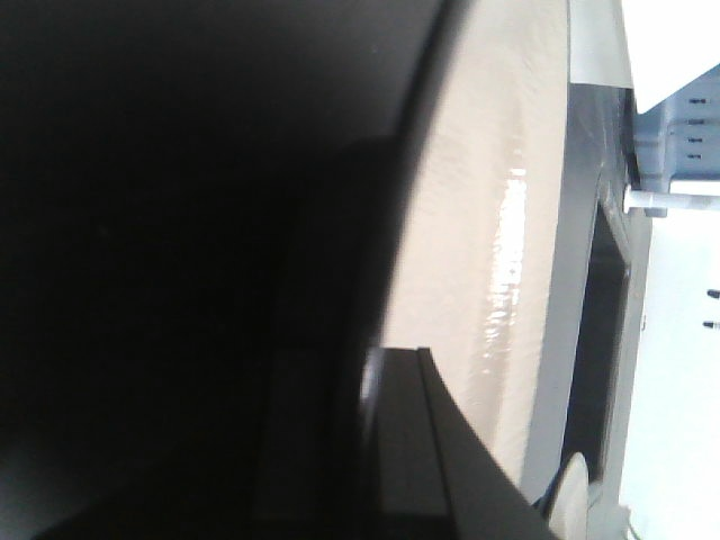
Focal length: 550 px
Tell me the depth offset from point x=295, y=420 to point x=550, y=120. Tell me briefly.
It's 17.5 cm deeper.

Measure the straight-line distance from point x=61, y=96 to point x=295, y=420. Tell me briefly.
Close to 6.2 cm.

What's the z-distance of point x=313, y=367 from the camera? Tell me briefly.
Around 8.7 cm.

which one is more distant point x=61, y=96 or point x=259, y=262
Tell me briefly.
Farther: point x=259, y=262

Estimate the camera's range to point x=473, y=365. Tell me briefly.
Approximately 23.2 cm.

